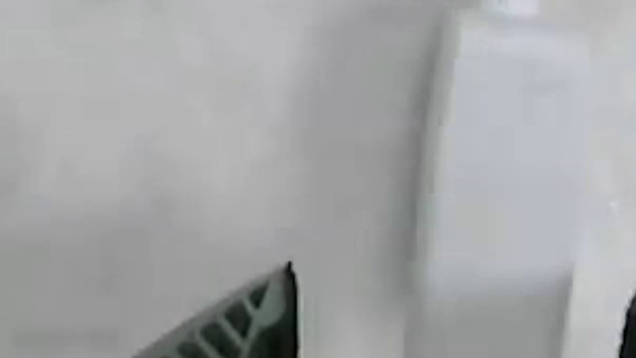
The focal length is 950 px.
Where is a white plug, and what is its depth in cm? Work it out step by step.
Pixel: (502, 184)
Edge pixels: (424, 163), (580, 177)
Apparent size = √((580 - 424)² + (177 - 163)²) = 157 px
Physical size ≈ 2.4 cm
Depth = focal length × physical size / apparent size = 950 × 2.4 / 157 = 14.5 cm
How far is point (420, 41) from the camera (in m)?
0.14
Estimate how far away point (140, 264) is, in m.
0.16
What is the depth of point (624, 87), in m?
0.14
